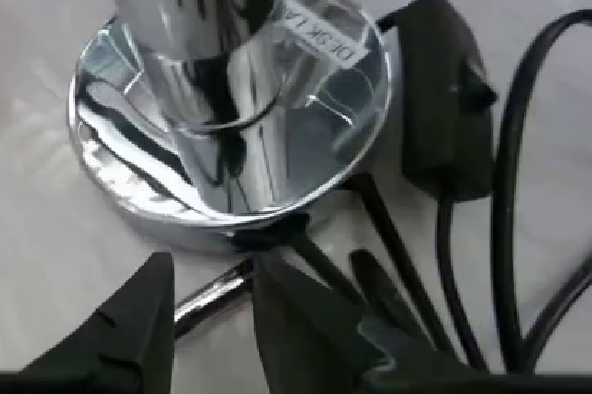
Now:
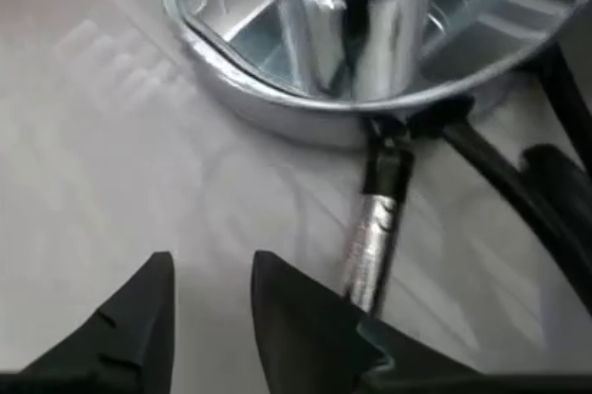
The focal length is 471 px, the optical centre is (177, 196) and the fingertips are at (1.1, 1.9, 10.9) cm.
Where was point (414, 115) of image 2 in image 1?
[269, 226]
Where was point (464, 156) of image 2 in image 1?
[304, 258]
